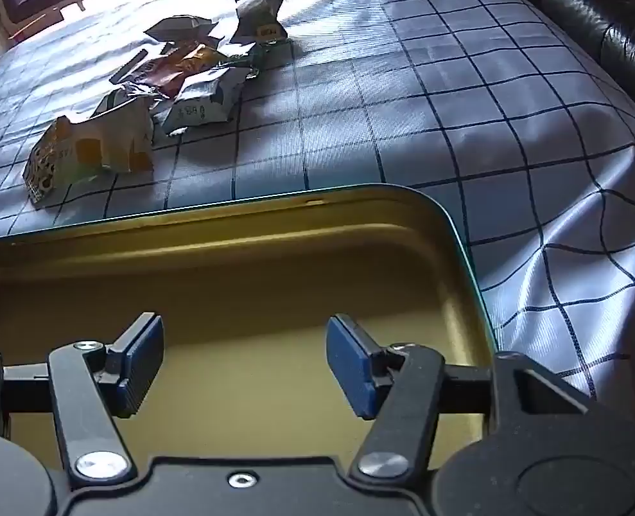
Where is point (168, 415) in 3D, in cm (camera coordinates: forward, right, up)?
(19.9, -6.4, -7.2)

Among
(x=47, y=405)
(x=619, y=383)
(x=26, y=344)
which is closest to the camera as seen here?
(x=47, y=405)

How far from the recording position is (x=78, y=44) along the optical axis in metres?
0.475

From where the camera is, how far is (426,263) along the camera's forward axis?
0.753 feet

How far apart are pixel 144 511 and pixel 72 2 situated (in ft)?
9.681

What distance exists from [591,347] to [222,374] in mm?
158

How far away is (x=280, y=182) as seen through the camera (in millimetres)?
264

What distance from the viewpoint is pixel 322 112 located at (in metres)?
0.295

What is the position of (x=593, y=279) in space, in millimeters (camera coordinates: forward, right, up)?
(198, 130, -13)

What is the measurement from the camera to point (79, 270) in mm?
260

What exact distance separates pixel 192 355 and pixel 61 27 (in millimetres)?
554

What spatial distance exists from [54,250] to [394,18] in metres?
0.309

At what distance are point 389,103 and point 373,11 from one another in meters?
0.138

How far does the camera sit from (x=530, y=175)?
0.246 m

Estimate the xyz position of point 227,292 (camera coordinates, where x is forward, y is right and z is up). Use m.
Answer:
(0.239, -0.045, -0.017)

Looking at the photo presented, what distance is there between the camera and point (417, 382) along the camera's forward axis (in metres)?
0.083

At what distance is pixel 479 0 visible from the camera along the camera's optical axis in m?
0.349

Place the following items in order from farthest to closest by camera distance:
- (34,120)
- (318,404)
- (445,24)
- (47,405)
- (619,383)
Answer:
(34,120), (445,24), (318,404), (619,383), (47,405)

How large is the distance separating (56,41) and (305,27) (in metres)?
0.361

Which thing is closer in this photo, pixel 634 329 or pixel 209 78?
pixel 634 329

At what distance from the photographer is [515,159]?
0.249 meters

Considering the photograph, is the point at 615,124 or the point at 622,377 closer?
the point at 622,377

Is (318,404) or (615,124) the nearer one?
(318,404)
